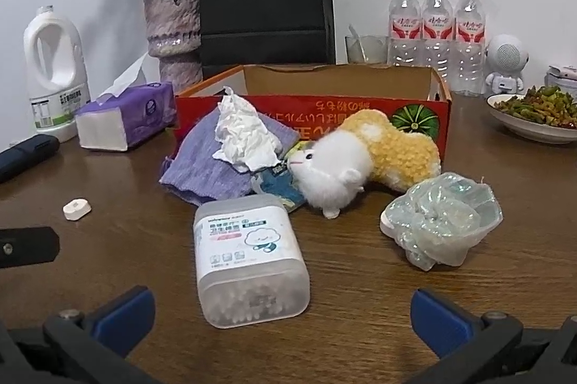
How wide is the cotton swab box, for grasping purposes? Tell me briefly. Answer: 6.1 cm, roughly.
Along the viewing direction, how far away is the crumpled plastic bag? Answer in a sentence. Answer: It's 24.0 cm away.
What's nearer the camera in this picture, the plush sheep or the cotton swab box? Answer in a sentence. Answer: The cotton swab box is in front.
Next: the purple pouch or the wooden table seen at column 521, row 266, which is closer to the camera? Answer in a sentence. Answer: The wooden table is closer.
